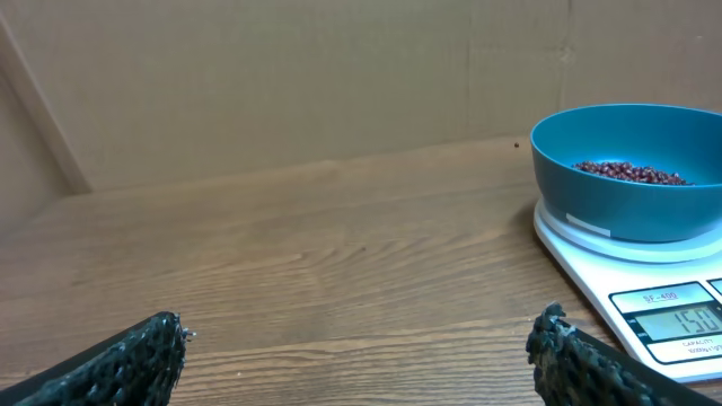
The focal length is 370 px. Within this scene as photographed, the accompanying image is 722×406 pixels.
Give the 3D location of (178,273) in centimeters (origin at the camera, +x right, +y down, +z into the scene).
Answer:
(-20.3, 7.6, 39.6)

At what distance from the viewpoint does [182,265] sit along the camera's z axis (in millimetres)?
407

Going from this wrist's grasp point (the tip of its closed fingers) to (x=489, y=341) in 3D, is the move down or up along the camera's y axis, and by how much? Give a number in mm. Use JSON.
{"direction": "down", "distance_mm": 70}

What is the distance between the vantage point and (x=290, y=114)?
1.892ft

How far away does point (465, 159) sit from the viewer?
54.2cm

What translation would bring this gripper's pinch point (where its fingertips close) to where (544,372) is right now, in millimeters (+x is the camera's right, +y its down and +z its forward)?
(46, 9, -3)

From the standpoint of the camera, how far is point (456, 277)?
13.23 inches

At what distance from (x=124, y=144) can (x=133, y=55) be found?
0.480 feet

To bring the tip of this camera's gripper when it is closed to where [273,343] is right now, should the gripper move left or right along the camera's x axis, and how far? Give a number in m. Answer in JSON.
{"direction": "left", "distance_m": 0.075}

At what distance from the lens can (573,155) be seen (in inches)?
14.96

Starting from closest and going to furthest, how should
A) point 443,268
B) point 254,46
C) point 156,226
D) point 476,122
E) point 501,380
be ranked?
point 501,380, point 443,268, point 156,226, point 254,46, point 476,122

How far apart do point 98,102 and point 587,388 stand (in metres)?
0.690

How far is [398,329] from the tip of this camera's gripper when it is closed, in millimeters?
212

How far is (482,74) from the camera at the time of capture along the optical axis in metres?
0.559

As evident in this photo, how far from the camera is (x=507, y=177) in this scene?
18.84 inches

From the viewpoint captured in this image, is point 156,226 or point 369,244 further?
point 156,226

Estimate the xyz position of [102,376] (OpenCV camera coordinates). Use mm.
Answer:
(-49, 32, 67)

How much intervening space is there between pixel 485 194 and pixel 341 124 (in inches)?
10.21

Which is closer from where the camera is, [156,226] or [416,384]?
[416,384]

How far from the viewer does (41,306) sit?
1.239 ft

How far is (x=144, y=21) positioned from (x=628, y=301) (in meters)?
0.641

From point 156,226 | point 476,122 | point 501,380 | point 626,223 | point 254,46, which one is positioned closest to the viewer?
point 501,380

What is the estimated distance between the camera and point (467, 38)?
1.746 feet

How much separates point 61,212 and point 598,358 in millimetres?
724

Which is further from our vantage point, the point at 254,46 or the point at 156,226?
the point at 254,46

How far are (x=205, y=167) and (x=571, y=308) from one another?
1.842ft

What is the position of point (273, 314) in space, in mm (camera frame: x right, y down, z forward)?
(-83, 99, 326)
